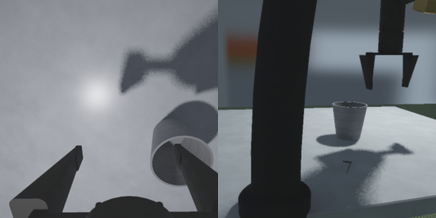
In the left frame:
**Question:** Work out how far the spot at pixel <38, 84> is from the camera's viewpoint. Reply in plain English.
**Answer:** The spot at pixel <38, 84> sits about 30.6 cm away.

**Question:** Compute the depth of the cup @ <165, 152> in camera coordinates. Reply in plain English.
**Answer:** Somewhere near 29.7 cm.

**Question:** what depth is the spot at pixel <123, 96> at
Reply in plain English.
**Answer:** Its depth is about 29.1 cm.

**Question:** how far away is the spot at pixel <120, 135> from the camera in this shot
Reply in plain English.
**Answer:** I'd estimate 31.9 cm.

**Question:** the depth at the spot at pixel <205, 87>? Reply in plain English.
**Answer:** Maybe 26.5 cm.

**Question:** Hey, which is nearer the camera, the spot at pixel <34, 2> or the spot at pixel <98, 192>? Reply in plain English.
**Answer:** The spot at pixel <34, 2>.

**Question:** How far off is the spot at pixel <188, 205> from whoever took this picture? Reply in plain English.
**Answer:** Estimated at 35.9 cm.

